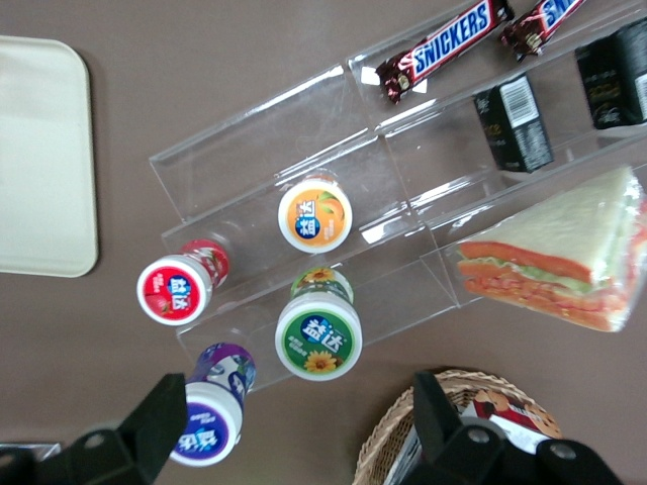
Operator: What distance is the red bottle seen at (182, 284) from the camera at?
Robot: about 11.9 inches
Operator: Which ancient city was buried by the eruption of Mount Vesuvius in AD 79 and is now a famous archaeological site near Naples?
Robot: The city was Pompeii.
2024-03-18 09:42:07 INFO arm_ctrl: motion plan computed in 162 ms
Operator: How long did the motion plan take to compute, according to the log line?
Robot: 162 ms
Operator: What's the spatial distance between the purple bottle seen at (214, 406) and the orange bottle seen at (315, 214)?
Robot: about 5.8 inches
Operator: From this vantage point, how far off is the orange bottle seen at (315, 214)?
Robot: about 11.3 inches
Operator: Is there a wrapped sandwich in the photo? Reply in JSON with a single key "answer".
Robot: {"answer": "yes"}
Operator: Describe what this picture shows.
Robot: A robot gripper's view of a brown table with a clear divided rack, several colourful white-capped containers, chocolate bars, black boxes, a wrapped sandwich, a wicker basket of packaged snacks and a pale tray.
